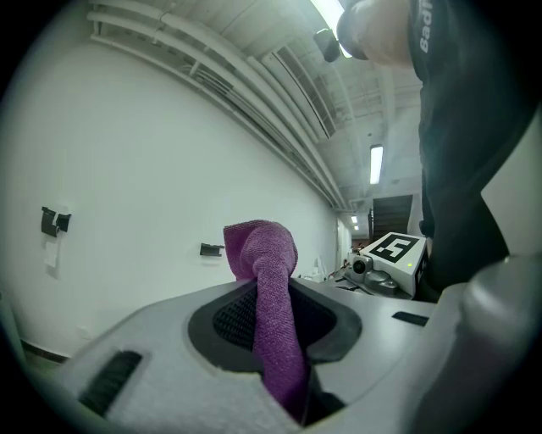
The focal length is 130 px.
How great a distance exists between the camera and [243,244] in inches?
4.66

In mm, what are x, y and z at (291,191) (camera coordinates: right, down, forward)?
(348, -410, 2009)

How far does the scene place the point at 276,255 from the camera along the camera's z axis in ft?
0.330

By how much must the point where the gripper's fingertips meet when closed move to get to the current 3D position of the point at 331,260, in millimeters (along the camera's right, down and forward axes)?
(1838, 1265, 3407)

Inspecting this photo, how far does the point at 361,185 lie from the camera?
2710mm

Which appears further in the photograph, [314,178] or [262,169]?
[314,178]

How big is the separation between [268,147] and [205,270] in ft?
5.416

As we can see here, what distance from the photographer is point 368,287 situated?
4.85 inches

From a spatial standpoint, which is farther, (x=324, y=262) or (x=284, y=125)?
(x=324, y=262)

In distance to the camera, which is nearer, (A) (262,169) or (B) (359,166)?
(A) (262,169)

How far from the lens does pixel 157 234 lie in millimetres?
678

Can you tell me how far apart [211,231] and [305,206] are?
1809 millimetres

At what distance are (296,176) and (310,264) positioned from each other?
65.64 inches

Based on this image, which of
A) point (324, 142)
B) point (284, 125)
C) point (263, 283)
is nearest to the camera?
point (263, 283)

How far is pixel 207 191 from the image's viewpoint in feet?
3.240

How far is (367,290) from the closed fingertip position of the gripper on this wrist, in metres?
0.116

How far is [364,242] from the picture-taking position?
14.170ft

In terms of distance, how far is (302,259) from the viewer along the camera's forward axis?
2.104 m

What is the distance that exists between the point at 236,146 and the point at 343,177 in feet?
8.002

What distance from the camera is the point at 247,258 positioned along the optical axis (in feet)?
0.361

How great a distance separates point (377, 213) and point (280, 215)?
3356mm

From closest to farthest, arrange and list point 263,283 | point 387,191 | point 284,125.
point 263,283
point 284,125
point 387,191

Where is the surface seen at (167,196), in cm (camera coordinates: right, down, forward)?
(-71.2, -14.2, 74.5)

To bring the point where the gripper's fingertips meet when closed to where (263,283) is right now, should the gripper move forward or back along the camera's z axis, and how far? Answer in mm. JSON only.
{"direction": "back", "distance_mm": 22}

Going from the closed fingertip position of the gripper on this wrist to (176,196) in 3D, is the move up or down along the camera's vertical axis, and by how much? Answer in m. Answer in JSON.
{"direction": "up", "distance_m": 0.201}

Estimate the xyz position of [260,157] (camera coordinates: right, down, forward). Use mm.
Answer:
(-119, -743, 1510)

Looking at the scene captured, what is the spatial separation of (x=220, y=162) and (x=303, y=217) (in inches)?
65.09
